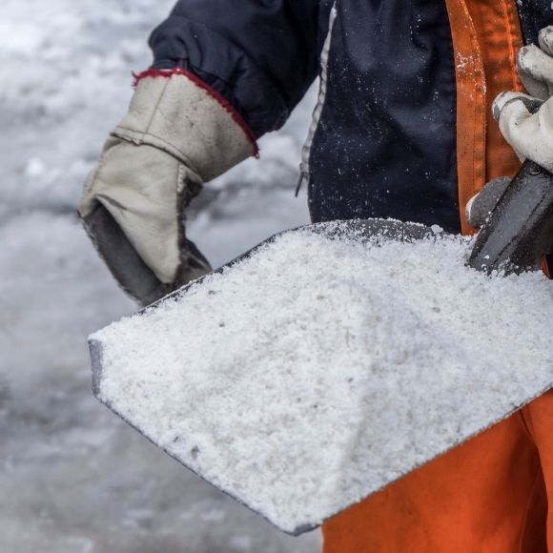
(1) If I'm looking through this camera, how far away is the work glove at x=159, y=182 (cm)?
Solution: 119.9 centimeters.
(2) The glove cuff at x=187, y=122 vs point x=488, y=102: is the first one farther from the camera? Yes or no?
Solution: Yes.
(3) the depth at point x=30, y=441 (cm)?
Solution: 143.1 centimeters.
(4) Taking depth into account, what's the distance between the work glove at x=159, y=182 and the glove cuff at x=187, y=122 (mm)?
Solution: 65 millimeters.
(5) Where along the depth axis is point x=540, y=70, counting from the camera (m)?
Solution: 0.942 meters.
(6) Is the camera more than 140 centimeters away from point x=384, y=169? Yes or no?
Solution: No.
